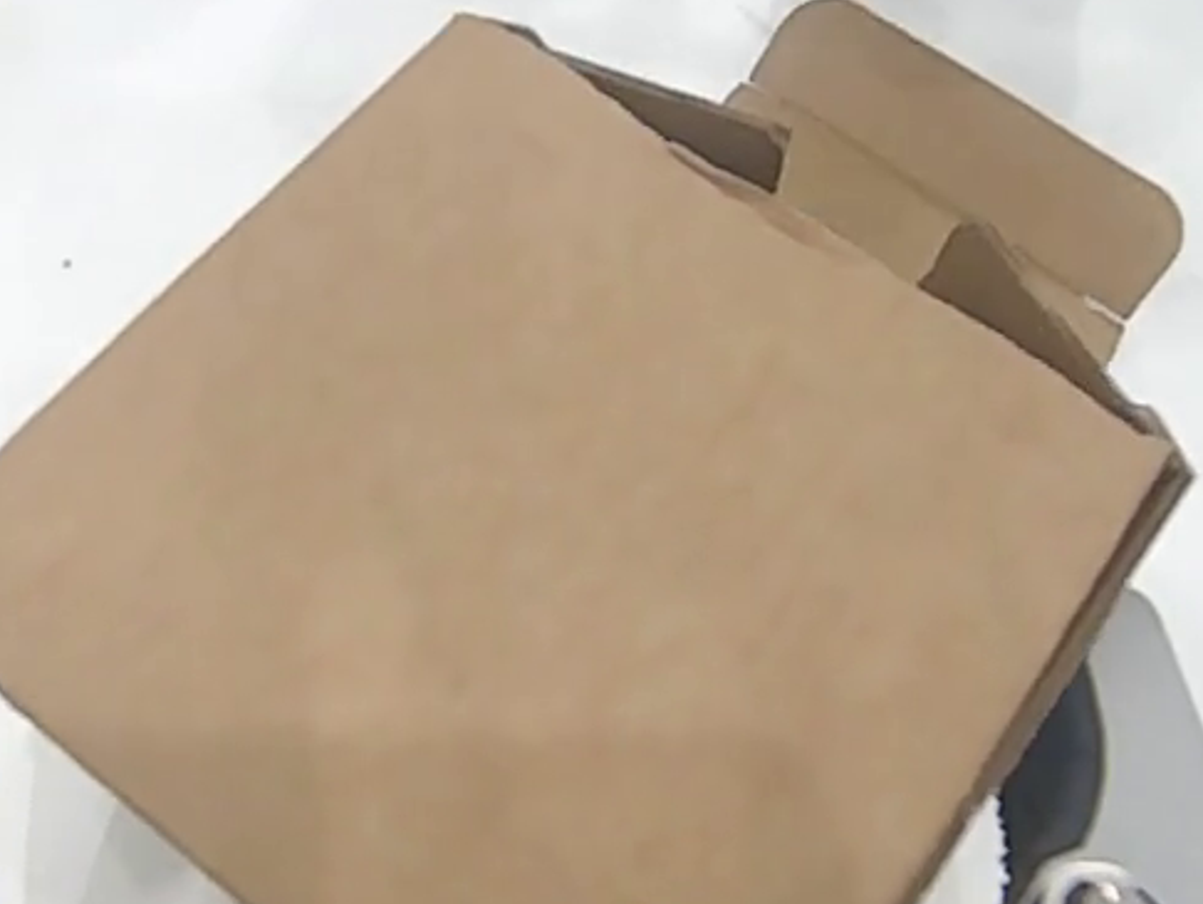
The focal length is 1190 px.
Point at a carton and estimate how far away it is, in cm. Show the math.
Location: (555, 702)
Edges: (208, 250), (941, 864)
Size in the image = √((941 - 208)² + (864 - 250)²) = 956 px
Physical size ≈ 8.2 cm
Depth = focal length × physical size / size in the image = 1190 × 8.2 / 956 = 10.2 cm
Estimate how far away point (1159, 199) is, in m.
0.198
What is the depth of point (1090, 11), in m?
0.231
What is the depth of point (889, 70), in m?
0.200
